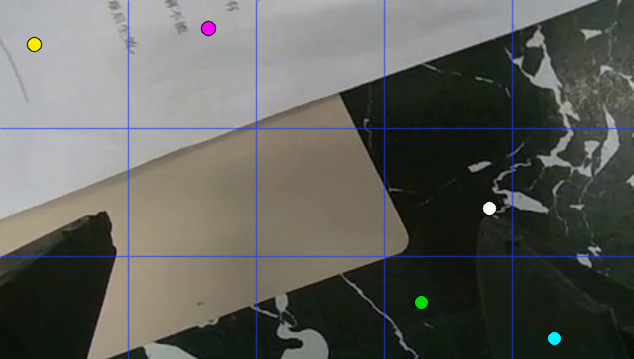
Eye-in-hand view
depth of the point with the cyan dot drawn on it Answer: 4.0 in
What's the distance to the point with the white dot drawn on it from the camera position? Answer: 7.5 in
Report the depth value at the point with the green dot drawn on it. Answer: 8.0 in
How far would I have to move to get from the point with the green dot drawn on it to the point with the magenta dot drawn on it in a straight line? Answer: 4.1 in
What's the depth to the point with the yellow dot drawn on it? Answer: 7.8 in
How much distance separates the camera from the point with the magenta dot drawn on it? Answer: 7.3 in
